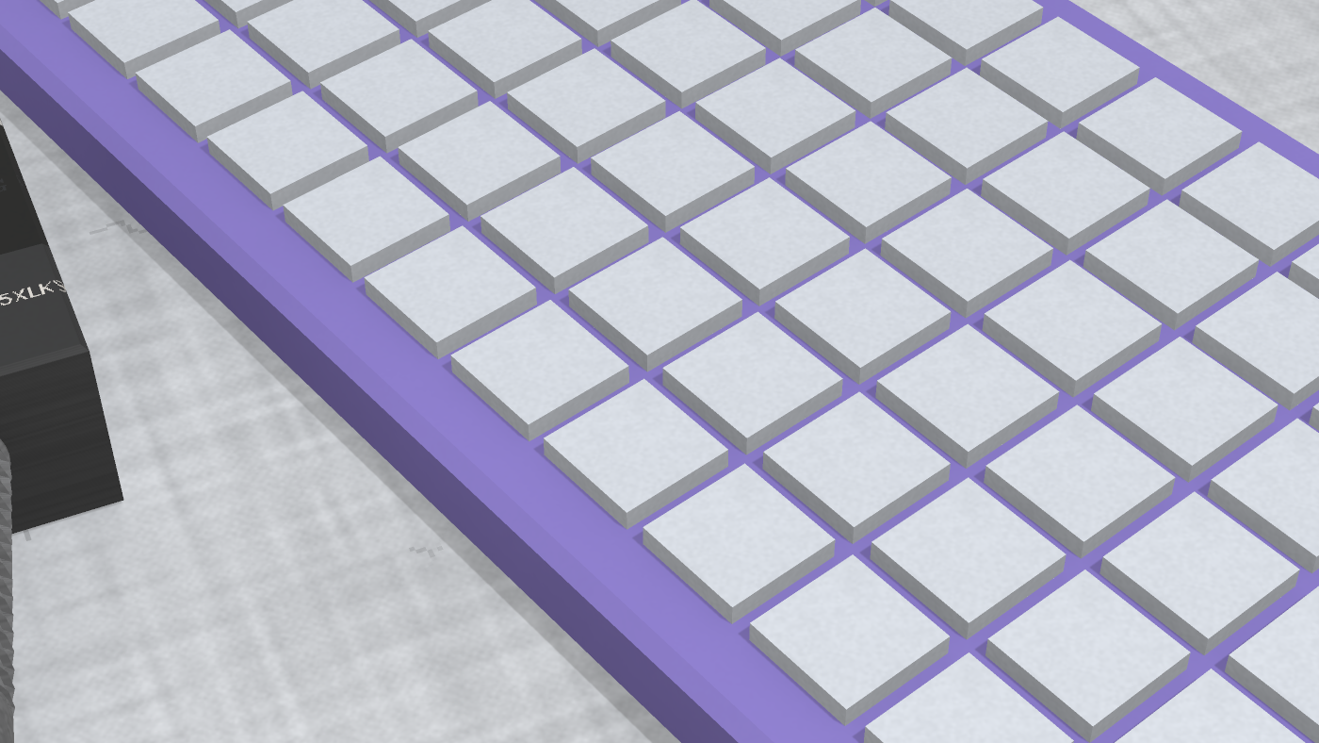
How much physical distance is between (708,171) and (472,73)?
0.136 feet

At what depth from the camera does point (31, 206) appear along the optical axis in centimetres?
31.1

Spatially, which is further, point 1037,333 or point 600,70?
point 600,70

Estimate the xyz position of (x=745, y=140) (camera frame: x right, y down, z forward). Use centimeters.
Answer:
(1.2, -3.2, 33.7)

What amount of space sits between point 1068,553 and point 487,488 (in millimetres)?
70

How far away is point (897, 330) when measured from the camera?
309 millimetres

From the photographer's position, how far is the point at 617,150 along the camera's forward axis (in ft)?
1.10

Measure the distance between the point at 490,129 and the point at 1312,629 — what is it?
133 millimetres

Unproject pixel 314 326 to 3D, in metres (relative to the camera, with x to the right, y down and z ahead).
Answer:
(-0.045, -0.006, 0.316)

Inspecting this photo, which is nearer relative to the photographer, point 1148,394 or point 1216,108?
point 1148,394

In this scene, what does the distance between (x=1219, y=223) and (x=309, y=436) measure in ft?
0.41

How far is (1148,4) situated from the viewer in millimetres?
388

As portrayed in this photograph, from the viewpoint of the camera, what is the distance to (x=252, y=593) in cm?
30.1

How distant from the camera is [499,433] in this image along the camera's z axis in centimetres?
30.1

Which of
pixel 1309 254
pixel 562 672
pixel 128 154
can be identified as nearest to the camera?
pixel 562 672

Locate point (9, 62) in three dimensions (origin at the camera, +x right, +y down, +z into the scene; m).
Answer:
(-0.096, -0.046, 0.360)

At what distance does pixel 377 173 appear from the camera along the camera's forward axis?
1.089 feet

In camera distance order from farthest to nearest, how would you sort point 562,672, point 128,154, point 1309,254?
point 128,154, point 1309,254, point 562,672

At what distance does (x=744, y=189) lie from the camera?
33.4cm

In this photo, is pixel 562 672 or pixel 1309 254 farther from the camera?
pixel 1309 254

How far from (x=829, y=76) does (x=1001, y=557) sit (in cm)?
9.3

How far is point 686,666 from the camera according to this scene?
275mm
